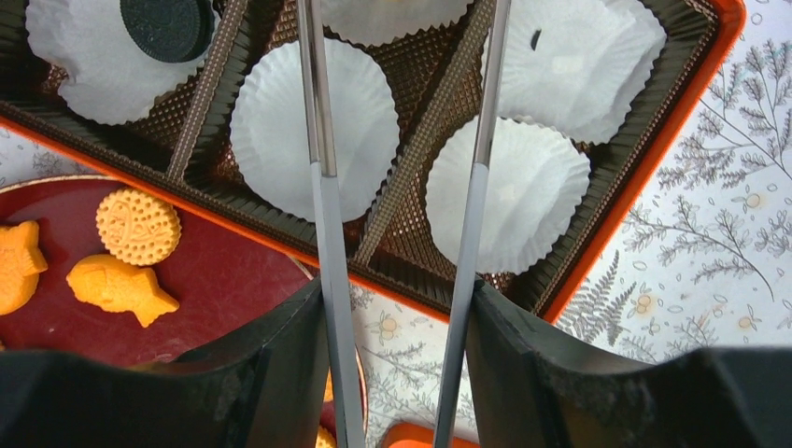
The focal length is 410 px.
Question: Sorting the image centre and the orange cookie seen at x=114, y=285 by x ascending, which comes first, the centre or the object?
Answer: The object.

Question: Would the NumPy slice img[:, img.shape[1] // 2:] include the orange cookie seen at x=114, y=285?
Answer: No.

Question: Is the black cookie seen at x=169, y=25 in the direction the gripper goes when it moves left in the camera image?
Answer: Yes.

